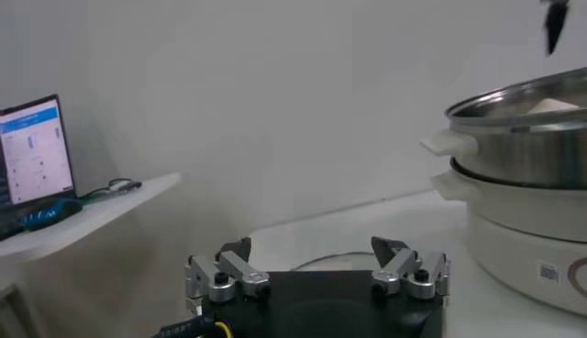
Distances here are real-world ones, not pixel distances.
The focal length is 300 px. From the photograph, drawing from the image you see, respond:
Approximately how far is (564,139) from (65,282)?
1.198 m

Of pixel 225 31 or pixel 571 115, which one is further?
pixel 225 31

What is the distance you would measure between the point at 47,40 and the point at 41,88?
0.121 meters

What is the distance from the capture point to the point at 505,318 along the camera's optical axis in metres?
0.332

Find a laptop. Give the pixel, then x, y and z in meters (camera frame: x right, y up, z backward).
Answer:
[32, 152], at (-0.622, 0.047, -0.702)

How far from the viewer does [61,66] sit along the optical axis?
0.754 m

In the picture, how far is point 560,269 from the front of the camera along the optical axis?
0.300 m

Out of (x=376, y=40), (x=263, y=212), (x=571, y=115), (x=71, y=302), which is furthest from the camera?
(x=71, y=302)

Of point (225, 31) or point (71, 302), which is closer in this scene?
point (225, 31)

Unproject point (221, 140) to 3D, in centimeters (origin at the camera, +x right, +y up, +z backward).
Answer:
(-18.7, 7.7, -75.4)

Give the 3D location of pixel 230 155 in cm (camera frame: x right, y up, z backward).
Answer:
(-16.5, 4.1, -76.0)

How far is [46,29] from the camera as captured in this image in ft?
2.409

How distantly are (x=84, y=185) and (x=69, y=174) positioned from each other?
0.157m

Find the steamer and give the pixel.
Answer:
(523, 147)

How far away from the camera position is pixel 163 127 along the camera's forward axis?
29.97 inches

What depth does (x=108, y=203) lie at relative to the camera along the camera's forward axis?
0.527m

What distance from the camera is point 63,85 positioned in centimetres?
76.5

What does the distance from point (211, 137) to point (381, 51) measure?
1.470 feet

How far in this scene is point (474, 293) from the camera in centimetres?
37.9
